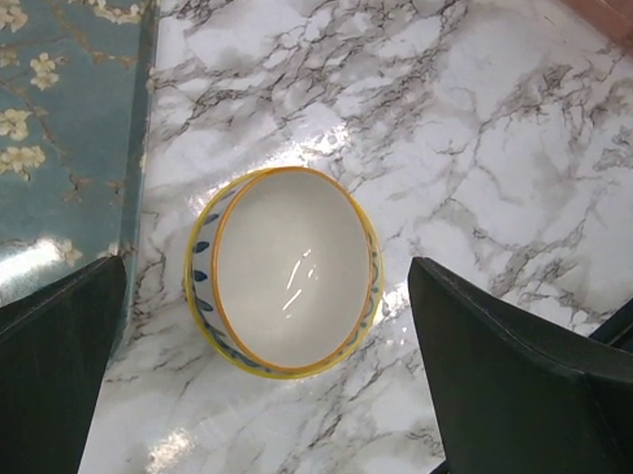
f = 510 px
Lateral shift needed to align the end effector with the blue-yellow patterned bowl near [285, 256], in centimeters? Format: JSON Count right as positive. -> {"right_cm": 0.5}
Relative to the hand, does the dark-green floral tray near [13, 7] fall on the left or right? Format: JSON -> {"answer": "left"}
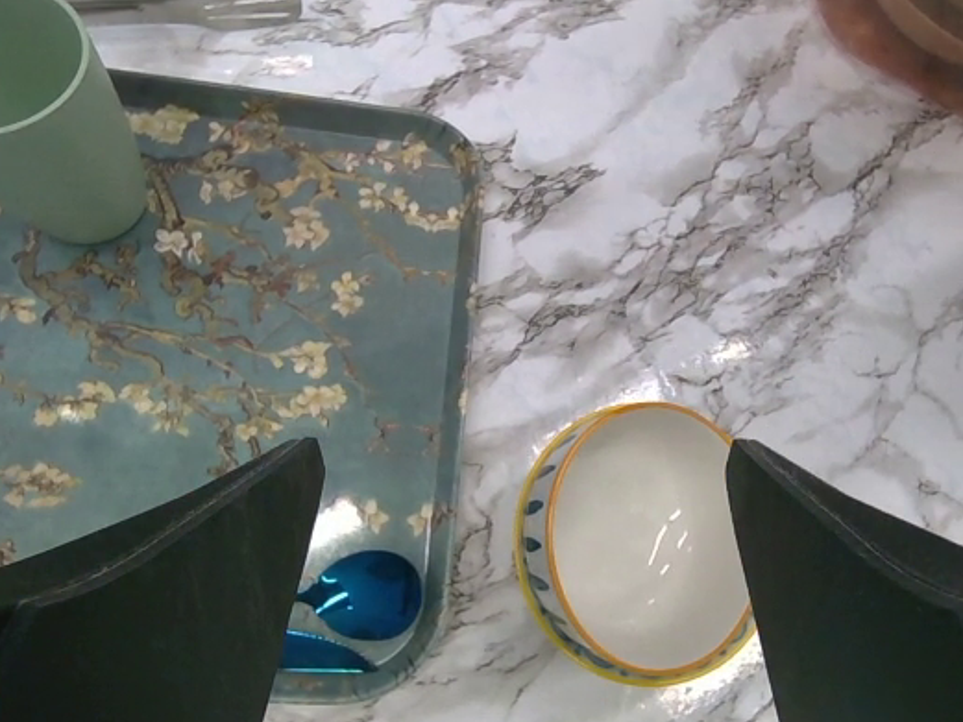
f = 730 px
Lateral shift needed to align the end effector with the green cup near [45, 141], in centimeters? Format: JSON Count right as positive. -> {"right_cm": -19.4}
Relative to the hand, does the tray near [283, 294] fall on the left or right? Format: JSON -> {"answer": "left"}
